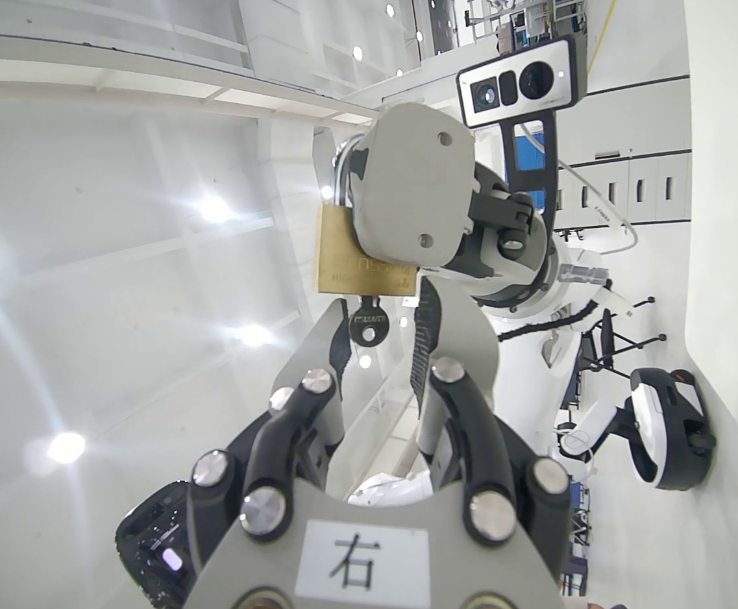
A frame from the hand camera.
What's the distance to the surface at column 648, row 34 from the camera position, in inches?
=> 86.4 in.
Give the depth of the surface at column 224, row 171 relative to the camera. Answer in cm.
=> Around 387.6 cm.
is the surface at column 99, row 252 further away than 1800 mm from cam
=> yes
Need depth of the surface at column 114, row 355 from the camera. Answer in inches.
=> About 119.4 in.
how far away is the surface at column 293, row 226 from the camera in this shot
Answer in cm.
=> About 452.4 cm.
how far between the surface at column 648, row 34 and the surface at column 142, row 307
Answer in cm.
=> Around 523.3 cm, point to point.
